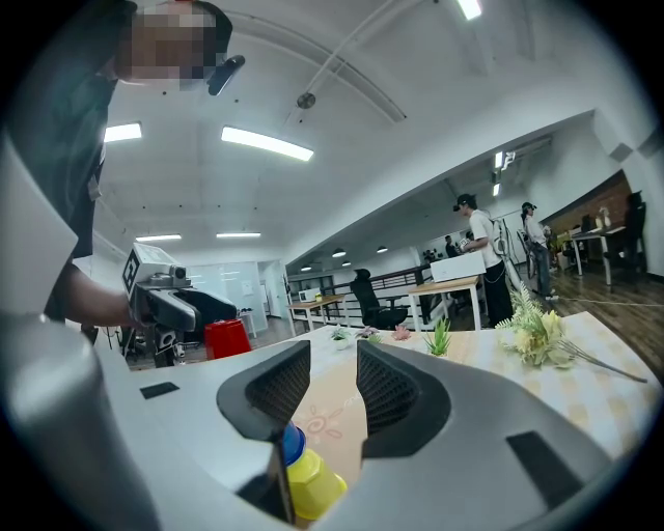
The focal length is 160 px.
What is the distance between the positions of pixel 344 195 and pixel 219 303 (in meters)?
3.478

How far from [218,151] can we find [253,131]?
1586 millimetres

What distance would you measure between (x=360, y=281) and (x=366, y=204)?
1525 mm

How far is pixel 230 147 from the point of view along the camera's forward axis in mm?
2185

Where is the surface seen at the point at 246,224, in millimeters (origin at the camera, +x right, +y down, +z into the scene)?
(-2962, -1393, 4857)

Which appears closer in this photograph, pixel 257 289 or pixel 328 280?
pixel 257 289

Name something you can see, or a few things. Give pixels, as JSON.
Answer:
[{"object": "yellow cup", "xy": [310, 483]}]

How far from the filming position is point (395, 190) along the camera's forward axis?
234.2cm

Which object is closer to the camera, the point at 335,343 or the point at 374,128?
the point at 335,343

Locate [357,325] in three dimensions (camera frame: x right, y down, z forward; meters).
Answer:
(0.514, 1.275, 3.188)

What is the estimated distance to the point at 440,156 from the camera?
1.701 metres

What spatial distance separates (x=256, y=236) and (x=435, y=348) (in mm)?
5941

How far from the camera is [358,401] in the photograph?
26.5 cm

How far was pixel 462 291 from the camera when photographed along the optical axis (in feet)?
7.907

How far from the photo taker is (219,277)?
434.4cm

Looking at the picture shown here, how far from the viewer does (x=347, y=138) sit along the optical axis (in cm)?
252.4

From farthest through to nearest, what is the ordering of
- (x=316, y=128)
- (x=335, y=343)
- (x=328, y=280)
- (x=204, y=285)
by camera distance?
1. (x=328, y=280)
2. (x=204, y=285)
3. (x=316, y=128)
4. (x=335, y=343)

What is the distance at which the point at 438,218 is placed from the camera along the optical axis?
16.620 ft
